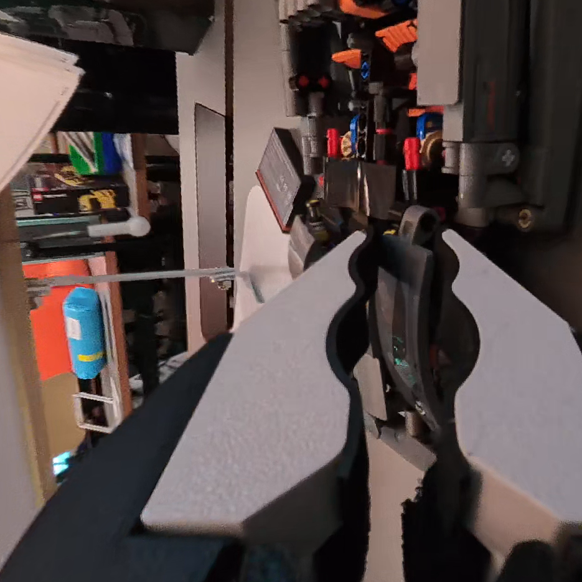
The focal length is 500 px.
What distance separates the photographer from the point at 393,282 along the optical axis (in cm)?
13.5

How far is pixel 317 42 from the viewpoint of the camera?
0.583ft

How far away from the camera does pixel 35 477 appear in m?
0.30

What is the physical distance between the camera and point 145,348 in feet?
7.20

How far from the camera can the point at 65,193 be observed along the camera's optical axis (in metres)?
1.75

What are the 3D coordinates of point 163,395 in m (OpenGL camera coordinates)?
(-0.019, -0.017, -0.088)

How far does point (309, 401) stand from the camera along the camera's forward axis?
81 millimetres

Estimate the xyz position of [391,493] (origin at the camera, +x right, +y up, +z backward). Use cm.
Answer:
(5.7, -11.1, -27.1)

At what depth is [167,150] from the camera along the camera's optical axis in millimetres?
1956

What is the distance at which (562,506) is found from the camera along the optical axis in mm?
58

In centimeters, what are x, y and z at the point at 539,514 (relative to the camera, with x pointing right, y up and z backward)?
(3.1, -2.9, -5.8)

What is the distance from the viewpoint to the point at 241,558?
0.07 metres
